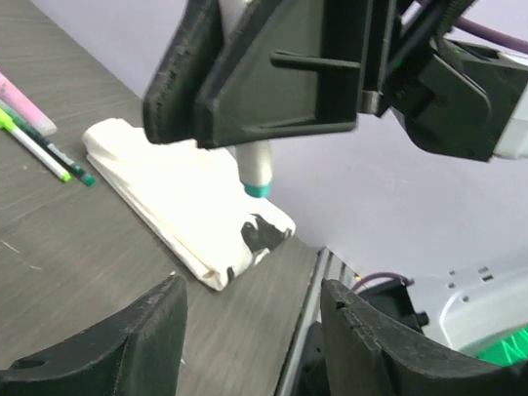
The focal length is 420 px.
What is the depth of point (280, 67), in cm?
12.5
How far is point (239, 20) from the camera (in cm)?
11.8
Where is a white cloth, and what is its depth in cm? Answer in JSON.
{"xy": [221, 228], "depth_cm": 50.2}
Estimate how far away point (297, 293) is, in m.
0.573
